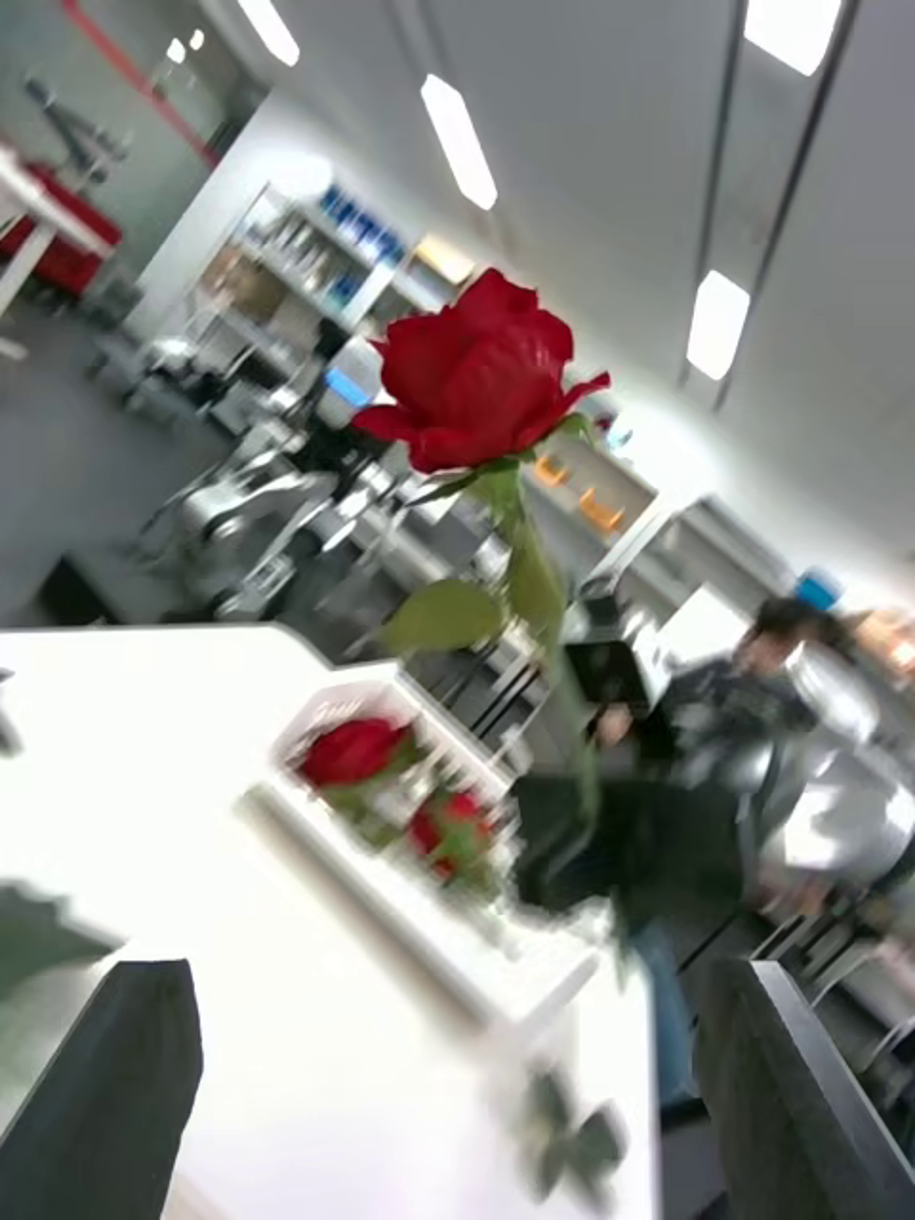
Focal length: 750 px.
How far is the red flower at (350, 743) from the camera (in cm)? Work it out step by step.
Physical size ≈ 6.2 cm
Edge pixels: (341, 724), (368, 779)
Size in the image = √((368 - 341)² + (779 - 724)²) = 61 px
Depth = focal length × physical size / size in the image = 750 × 6.2 / 61 = 76.2 cm
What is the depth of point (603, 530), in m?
5.24
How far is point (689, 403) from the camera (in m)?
5.36
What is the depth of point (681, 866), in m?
0.31
